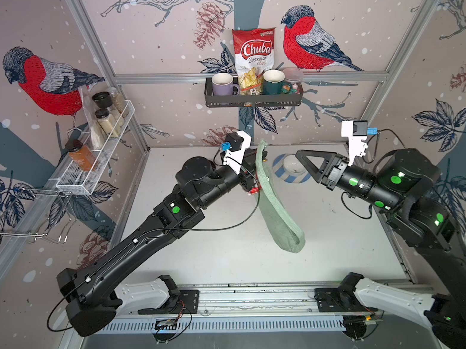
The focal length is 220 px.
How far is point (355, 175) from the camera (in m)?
0.427
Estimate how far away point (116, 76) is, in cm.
93.8
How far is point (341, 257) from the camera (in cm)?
83.0
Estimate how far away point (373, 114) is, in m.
1.079
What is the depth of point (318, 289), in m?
0.766
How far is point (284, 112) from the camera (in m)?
1.148
